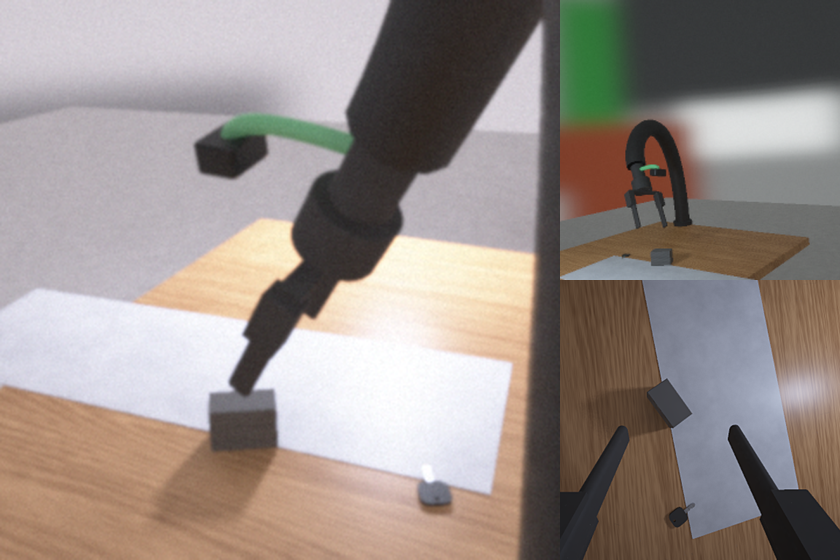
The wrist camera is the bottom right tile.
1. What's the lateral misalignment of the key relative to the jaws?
right: 2 mm
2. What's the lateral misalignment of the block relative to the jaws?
left: 13 mm
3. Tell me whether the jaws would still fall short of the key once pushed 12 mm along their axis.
yep
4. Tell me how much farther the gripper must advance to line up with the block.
77 mm
